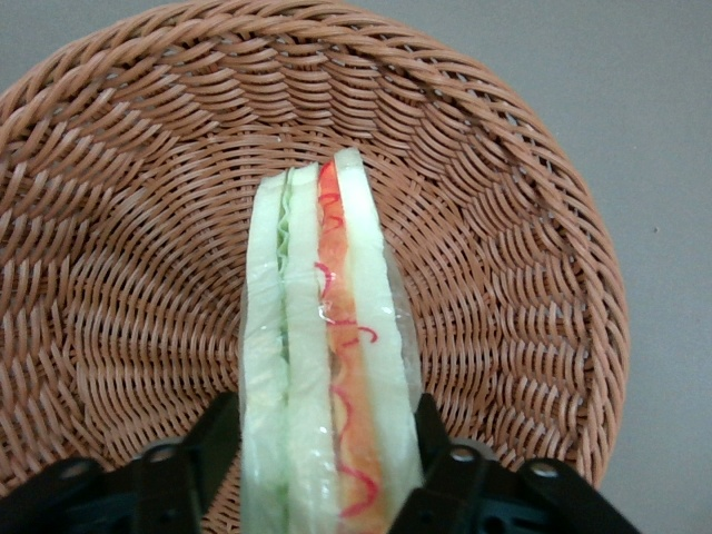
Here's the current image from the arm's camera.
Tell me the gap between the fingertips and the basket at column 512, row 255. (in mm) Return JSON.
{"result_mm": 108}

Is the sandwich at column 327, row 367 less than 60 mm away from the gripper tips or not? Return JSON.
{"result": true}

